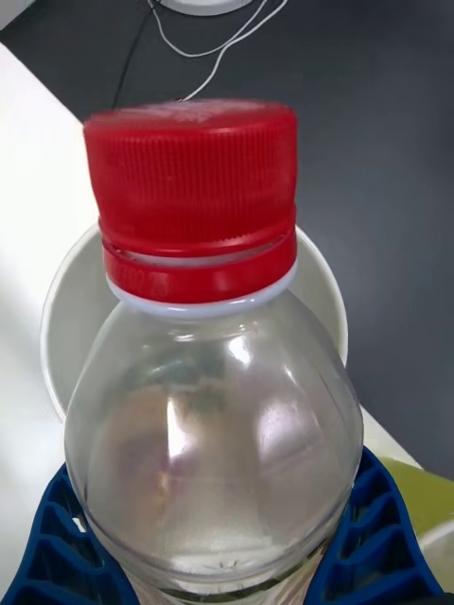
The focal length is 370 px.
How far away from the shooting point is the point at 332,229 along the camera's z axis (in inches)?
49.24

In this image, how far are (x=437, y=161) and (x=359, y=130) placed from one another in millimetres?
286

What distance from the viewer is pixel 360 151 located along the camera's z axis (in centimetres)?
129.1

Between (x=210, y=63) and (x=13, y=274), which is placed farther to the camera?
(x=210, y=63)

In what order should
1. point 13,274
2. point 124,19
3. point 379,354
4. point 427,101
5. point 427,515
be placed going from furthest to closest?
point 124,19 > point 427,101 > point 379,354 > point 13,274 > point 427,515

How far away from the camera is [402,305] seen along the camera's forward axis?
3.934ft

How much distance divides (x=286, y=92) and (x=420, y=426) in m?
1.228

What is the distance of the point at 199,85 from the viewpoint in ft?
4.466

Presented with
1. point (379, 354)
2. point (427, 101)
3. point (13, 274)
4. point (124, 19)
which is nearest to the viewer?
point (13, 274)

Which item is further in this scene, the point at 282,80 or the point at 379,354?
the point at 282,80

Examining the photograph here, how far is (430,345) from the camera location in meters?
1.174

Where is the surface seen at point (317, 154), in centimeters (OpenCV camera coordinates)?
(33.0, -52.9, 129.6)

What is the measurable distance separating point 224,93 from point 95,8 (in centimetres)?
64.7

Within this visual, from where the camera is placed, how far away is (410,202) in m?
1.254

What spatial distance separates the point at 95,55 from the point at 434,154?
4.281ft

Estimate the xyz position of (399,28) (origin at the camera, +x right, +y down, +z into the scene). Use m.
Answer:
(0.654, -1.027, 1.362)

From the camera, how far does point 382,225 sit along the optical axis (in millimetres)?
1245

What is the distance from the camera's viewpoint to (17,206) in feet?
1.700

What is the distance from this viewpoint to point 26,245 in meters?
0.510

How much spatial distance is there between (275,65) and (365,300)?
92.2 centimetres

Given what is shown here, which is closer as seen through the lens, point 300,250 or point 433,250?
point 300,250

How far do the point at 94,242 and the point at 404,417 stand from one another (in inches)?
45.62

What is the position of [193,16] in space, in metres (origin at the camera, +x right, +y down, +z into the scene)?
(-0.114, -1.110, 1.408)
